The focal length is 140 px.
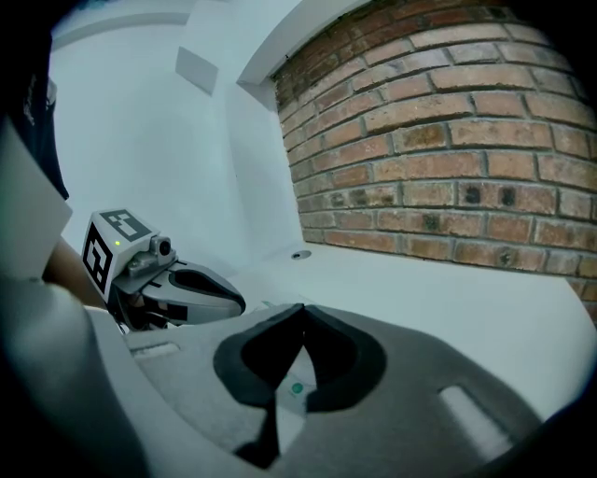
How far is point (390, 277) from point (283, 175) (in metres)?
0.467

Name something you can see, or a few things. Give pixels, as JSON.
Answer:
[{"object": "pack", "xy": [291, 391]}]

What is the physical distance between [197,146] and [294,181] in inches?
13.87

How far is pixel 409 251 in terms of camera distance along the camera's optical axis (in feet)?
0.963

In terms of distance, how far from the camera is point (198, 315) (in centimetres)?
11.0

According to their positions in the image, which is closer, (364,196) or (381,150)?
(381,150)

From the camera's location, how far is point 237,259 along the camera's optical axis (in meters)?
0.440

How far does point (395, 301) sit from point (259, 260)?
1.372 ft

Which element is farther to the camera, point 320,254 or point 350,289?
point 320,254

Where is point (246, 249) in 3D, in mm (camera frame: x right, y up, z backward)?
(-182, -45, -456)

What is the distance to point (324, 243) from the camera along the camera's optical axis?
501 millimetres

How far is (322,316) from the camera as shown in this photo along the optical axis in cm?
8.5

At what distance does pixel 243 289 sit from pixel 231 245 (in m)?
0.164

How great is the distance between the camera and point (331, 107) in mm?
307

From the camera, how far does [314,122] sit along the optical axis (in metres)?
0.363

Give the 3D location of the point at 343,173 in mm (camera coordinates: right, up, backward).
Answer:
(118, 173, -361)

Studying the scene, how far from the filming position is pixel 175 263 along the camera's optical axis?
0.490ft

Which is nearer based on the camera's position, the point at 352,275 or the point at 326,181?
the point at 352,275
